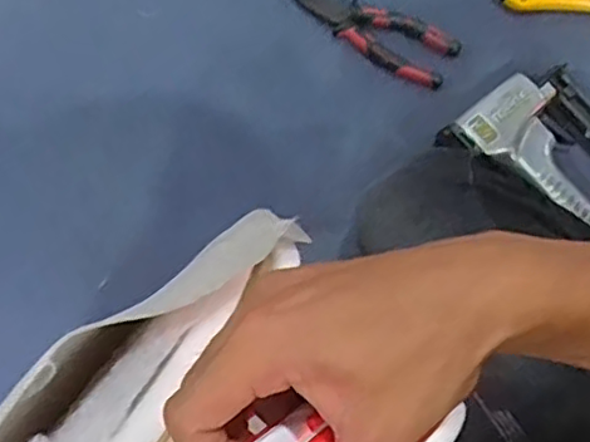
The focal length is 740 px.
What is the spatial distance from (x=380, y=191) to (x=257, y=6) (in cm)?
26.0

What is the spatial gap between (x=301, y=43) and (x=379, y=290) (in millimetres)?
459

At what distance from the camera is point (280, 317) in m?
0.253

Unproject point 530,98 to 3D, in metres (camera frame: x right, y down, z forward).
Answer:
(0.198, -0.103, 0.624)

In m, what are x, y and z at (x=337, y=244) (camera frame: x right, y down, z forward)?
(0.034, 0.019, 0.591)

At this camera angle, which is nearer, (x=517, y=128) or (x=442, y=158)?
(x=442, y=158)

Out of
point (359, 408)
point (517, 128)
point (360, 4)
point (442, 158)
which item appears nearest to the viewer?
point (359, 408)

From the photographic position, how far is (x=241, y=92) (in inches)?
25.59

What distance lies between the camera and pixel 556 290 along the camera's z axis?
0.846 ft

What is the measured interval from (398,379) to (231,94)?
0.445 metres

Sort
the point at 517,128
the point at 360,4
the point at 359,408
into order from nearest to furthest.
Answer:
1. the point at 359,408
2. the point at 517,128
3. the point at 360,4

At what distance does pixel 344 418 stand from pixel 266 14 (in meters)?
0.512

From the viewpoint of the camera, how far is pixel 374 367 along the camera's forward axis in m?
0.246

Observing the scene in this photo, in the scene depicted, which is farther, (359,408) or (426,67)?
(426,67)

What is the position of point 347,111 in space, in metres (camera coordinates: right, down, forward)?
(0.045, -0.095, 0.639)

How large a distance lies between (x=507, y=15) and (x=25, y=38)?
0.436 m

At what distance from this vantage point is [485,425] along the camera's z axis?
487 millimetres

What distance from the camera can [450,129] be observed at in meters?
0.615

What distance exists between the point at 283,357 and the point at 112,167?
16.30 inches

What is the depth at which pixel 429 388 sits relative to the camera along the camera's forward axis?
24.6 centimetres

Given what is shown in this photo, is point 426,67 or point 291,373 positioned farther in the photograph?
point 426,67

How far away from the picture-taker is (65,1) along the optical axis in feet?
2.249

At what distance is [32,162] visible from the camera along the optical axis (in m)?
0.627
